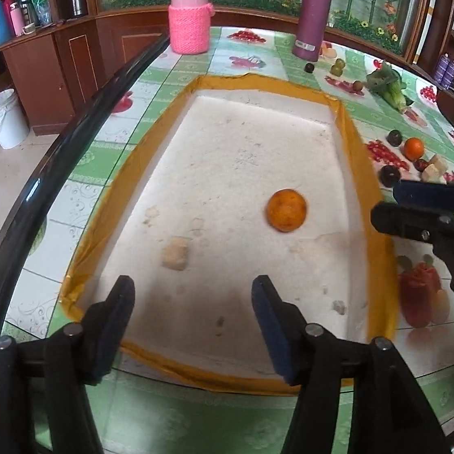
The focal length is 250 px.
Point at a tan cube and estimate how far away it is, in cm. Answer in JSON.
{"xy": [176, 253], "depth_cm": 17.4}
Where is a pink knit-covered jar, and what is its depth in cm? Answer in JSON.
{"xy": [190, 23], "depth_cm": 34.6}
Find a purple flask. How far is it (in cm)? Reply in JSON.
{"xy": [312, 17], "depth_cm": 34.6}
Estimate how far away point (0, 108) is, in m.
1.16
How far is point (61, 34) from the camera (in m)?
0.92
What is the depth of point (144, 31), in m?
1.02
